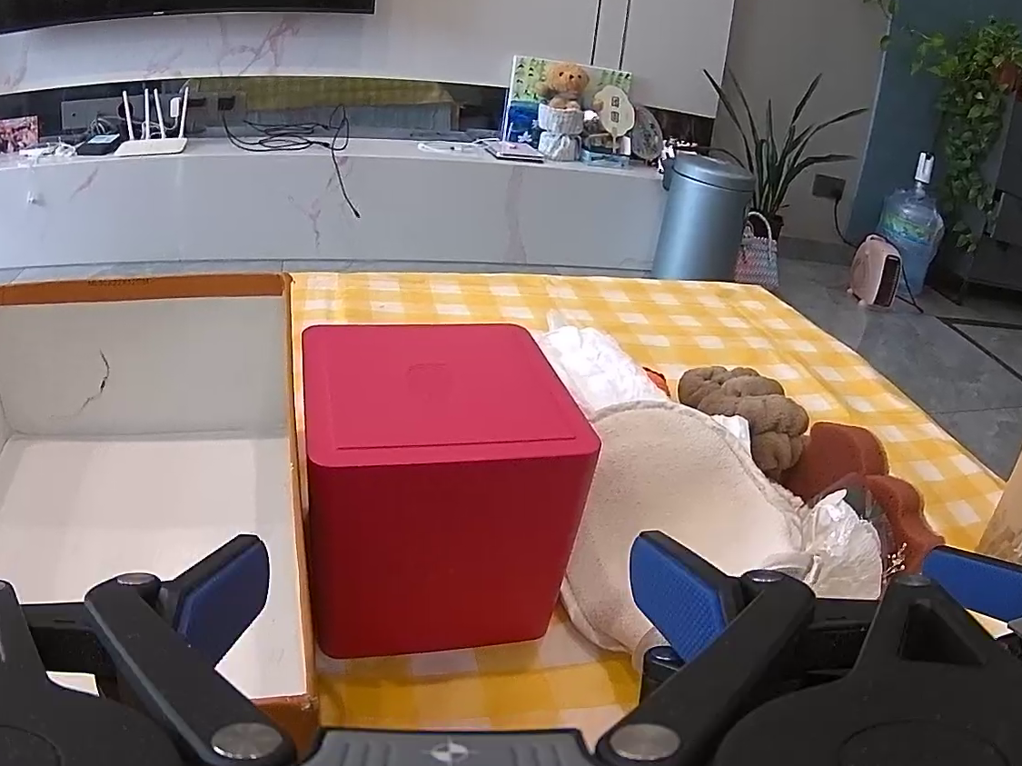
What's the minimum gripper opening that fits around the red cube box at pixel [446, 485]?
roughly 109 millimeters

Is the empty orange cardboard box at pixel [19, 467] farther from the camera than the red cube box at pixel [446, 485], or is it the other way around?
the empty orange cardboard box

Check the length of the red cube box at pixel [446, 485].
roughly 153 millimeters

